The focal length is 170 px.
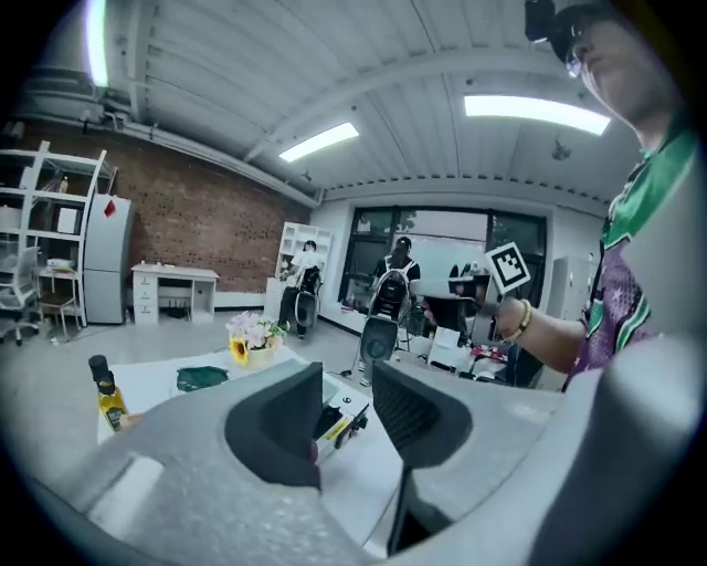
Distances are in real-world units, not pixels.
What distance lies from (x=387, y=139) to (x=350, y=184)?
1538 millimetres

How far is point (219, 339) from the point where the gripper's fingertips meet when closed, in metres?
2.528

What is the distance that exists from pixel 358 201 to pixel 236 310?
3.421 metres

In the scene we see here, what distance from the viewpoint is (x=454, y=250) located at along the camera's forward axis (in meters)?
2.721

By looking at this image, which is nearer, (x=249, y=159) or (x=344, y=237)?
(x=249, y=159)

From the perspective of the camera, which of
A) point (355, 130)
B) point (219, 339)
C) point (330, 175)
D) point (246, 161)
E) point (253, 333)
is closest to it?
point (253, 333)

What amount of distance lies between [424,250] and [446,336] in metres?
1.675

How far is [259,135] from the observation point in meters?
1.863

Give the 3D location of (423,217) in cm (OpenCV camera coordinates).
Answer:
(142.3, -123.9, 303.9)

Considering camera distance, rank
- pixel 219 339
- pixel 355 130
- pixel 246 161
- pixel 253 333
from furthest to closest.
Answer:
1. pixel 246 161
2. pixel 219 339
3. pixel 355 130
4. pixel 253 333

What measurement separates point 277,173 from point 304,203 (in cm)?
95.9

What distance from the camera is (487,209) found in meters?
2.335

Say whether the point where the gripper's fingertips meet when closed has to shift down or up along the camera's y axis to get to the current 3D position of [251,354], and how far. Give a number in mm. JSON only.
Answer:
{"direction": "down", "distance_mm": 206}

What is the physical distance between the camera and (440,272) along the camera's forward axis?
2.853 m

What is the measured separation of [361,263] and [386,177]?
1828mm

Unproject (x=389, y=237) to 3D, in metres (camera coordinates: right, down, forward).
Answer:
(0.784, -0.888, 3.360)

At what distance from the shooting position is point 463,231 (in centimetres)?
264.4

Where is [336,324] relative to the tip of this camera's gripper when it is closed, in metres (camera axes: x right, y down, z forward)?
(-0.332, 0.900, 3.380)

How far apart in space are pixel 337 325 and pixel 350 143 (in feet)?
10.837

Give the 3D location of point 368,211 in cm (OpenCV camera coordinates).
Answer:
(38.4, -155.7, 364.1)

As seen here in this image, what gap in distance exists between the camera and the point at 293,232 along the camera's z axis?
132.15 inches

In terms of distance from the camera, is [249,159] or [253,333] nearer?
[253,333]

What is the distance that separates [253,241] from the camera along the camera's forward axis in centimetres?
304.3

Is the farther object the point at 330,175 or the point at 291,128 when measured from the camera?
the point at 330,175

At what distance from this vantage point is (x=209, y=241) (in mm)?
2347

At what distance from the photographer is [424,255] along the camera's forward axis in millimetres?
3018

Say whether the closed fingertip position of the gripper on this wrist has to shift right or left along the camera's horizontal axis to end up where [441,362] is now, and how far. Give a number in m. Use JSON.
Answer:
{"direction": "right", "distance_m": 1.213}
